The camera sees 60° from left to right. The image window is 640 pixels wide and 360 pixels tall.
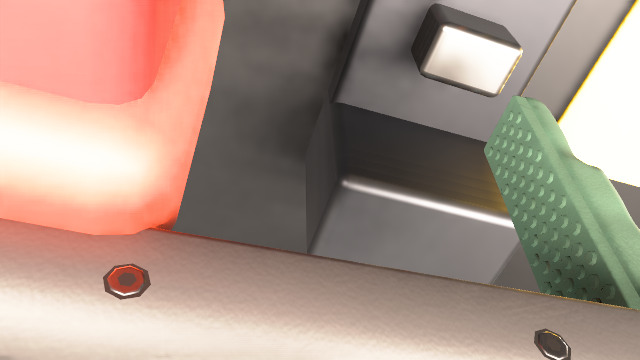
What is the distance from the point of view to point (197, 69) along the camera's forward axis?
0.065 m

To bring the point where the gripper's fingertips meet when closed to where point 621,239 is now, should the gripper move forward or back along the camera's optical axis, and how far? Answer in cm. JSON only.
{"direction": "back", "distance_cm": 4.0}

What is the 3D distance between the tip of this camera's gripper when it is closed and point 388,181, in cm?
4.5

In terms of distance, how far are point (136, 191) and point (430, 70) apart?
13.9 cm

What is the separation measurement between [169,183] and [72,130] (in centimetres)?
1.2

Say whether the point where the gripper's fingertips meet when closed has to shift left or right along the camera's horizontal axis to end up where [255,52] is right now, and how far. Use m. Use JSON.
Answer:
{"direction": "left", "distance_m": 0.023}

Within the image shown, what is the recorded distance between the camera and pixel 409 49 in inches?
7.81

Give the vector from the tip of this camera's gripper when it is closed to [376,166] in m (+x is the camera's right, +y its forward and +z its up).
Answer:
(0.021, 0.030, -0.023)

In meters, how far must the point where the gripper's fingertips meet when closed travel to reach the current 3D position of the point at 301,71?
0.076

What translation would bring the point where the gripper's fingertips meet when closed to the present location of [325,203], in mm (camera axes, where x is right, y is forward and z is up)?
(5, 31, -35)

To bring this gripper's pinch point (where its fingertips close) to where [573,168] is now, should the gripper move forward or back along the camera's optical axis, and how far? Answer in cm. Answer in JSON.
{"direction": "back", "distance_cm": 2.3}

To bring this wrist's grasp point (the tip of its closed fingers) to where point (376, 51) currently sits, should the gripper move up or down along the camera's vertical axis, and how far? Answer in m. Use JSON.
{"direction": "up", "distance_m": 0.019}

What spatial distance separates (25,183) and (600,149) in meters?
0.246

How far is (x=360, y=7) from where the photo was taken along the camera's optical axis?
7.88 inches

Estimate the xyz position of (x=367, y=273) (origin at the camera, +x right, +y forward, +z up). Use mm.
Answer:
(6, 69, -12)

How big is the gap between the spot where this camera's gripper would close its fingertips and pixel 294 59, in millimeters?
74

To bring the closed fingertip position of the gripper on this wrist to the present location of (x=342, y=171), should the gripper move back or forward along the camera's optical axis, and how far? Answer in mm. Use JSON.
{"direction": "forward", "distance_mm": 24}

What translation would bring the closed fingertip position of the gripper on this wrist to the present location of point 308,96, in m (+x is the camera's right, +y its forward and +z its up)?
(-0.002, 0.080, 0.008)

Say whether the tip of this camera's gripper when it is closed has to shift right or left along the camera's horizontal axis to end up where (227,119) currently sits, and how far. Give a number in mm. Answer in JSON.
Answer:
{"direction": "left", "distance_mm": 37}

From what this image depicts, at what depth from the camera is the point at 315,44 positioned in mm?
217
